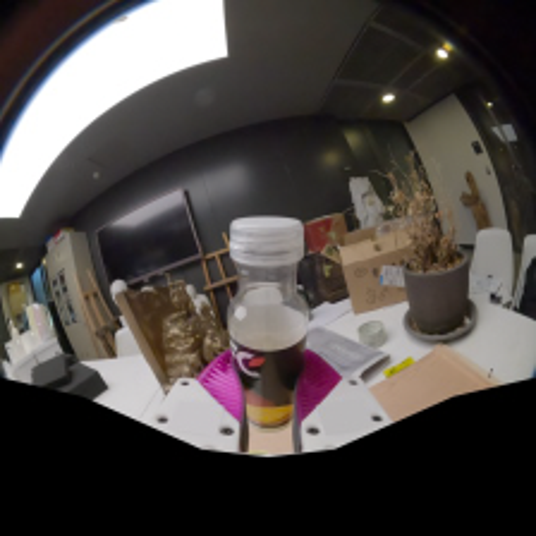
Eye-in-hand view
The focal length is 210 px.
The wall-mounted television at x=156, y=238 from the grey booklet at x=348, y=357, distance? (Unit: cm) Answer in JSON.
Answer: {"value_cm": 240.4}
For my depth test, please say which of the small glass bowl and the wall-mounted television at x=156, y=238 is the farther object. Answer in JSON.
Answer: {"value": "wall-mounted television"}
